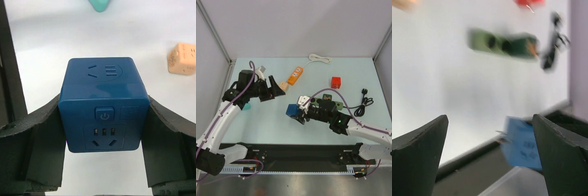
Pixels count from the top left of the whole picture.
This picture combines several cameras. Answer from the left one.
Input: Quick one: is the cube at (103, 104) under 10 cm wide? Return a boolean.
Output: true
